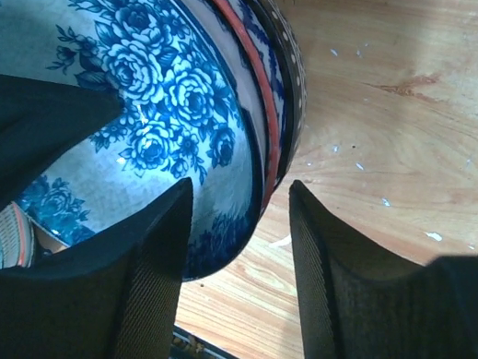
how far is the blue flowered bowl at 49,10 in front of gripper along the direction its pointing
A rough figure will do.
approx. 38 millimeters
How much left-right adjustment before the fingers are lined up with the blue flowered bowl at 49,10? A rough figure will do.
65 millimeters to the left
